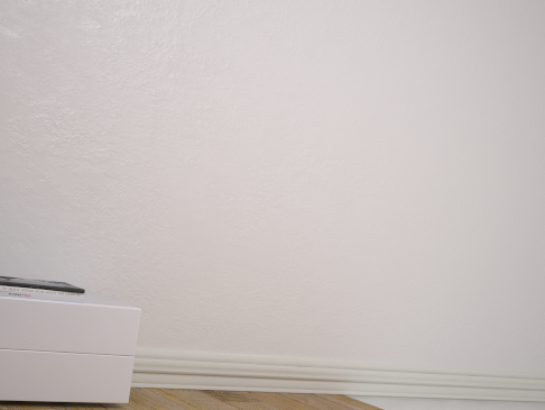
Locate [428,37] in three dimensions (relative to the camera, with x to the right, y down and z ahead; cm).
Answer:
(87, -93, 552)

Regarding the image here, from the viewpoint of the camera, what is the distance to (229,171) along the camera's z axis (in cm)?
497

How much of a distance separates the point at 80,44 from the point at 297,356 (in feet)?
6.18

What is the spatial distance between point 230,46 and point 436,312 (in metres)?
1.92

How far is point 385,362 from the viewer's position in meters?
5.48

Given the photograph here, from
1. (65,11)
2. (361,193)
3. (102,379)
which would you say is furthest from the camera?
(361,193)

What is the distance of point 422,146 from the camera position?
18.2 ft

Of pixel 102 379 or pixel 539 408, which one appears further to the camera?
pixel 539 408

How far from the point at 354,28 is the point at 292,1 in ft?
1.29

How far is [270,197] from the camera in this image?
5.08 m

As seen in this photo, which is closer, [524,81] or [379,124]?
[379,124]

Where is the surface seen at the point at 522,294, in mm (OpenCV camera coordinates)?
(1528, 548, 5959)

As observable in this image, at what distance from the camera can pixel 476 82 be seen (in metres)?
5.70

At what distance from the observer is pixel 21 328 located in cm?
398

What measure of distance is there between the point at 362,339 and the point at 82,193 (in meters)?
1.73

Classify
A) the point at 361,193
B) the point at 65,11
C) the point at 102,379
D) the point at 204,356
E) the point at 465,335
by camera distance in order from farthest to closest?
the point at 465,335
the point at 361,193
the point at 204,356
the point at 65,11
the point at 102,379

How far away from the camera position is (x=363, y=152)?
210 inches

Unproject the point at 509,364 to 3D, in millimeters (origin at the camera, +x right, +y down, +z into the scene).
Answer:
(1450, 976, 5939)

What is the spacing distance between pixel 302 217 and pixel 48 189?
1295mm

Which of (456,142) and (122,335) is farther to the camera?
(456,142)

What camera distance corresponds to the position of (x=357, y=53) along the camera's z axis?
5296 millimetres

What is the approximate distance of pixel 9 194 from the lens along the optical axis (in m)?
4.47

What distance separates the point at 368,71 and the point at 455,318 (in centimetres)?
153
